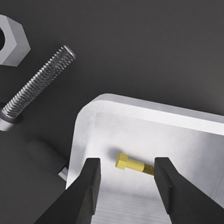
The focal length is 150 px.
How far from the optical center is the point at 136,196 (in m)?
0.14

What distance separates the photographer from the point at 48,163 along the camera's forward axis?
0.13 m

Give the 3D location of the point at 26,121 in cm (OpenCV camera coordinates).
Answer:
(-7.5, 0.9, 13.9)

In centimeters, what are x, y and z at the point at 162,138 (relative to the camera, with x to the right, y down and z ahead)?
(4.4, 2.3, 13.2)

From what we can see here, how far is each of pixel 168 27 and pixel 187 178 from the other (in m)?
0.13

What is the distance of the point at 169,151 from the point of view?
0.13 metres

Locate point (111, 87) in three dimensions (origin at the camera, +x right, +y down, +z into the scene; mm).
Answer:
(0, -20, 128)

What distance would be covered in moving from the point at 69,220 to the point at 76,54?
0.365 feet

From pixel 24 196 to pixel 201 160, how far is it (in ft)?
0.56

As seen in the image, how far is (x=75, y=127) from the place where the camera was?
9.2 centimetres

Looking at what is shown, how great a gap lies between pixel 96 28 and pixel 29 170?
0.14 m

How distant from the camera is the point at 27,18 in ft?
0.40

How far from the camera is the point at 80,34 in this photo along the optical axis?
0.399 ft

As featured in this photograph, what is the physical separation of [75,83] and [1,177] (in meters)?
0.12

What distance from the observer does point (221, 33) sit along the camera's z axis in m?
0.12

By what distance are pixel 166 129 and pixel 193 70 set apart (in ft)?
0.17

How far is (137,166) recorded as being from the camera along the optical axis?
5.04 inches

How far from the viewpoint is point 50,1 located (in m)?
0.12
